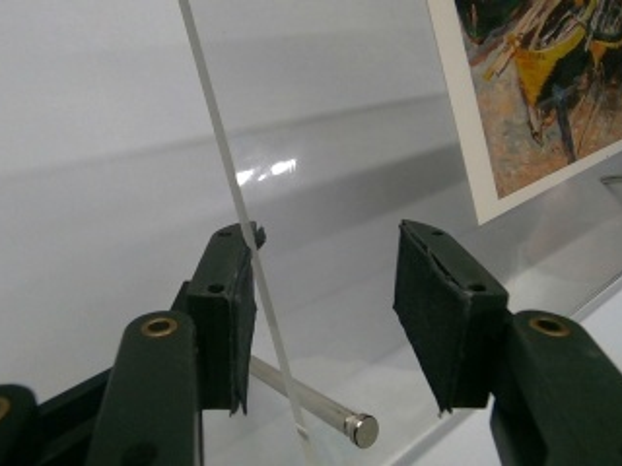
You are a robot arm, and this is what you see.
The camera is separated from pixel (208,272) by 8.2 centimetres.
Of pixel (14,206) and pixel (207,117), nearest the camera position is pixel (14,206).
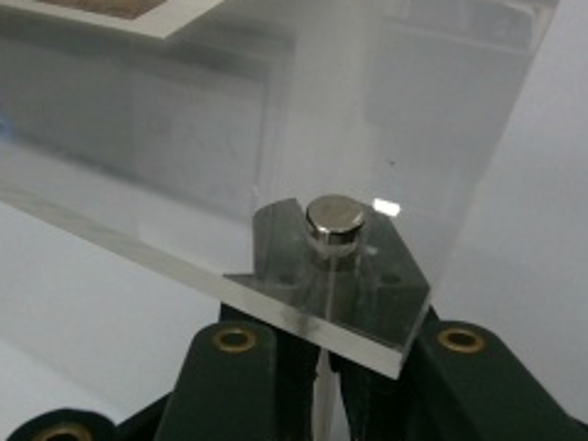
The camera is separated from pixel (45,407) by 12.4 centimetres.
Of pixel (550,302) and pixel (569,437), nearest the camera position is pixel (569,437).
